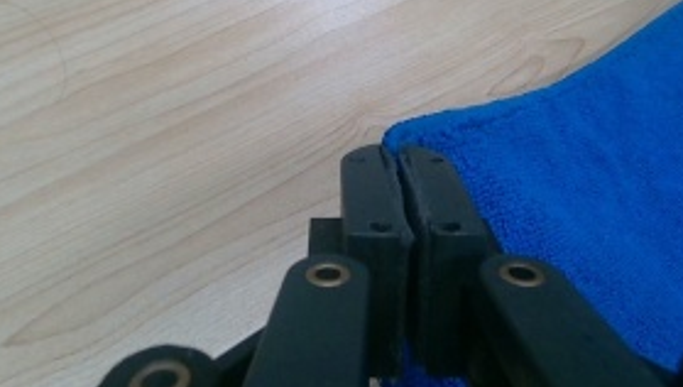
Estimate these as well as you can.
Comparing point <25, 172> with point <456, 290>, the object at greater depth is point <25, 172>.
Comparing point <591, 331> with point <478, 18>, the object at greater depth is point <478, 18>.
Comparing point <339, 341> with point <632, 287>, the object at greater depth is point <632, 287>.
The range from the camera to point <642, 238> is 19.0 cm.
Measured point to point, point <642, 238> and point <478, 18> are 12.0 cm apart.
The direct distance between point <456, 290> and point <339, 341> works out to 2.7 cm.
